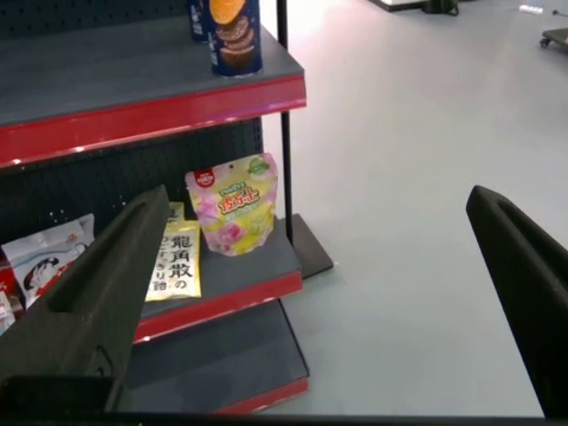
Operator: What depth would a depth sensor at the camera report for the snack packets @ [228, 204]? [meters]
Robot: about 0.75m
Operator: The spot at pixel [485, 176] — depth? [meters]
Robot: about 1.79m
Operator: Give me the range from the camera to the spot at pixel [389, 69]. [meters]
Robot: about 2.46m
Operator: Along the viewing direction, how far away is the spot at pixel [312, 123]? [meters]
Robot: about 2.05m
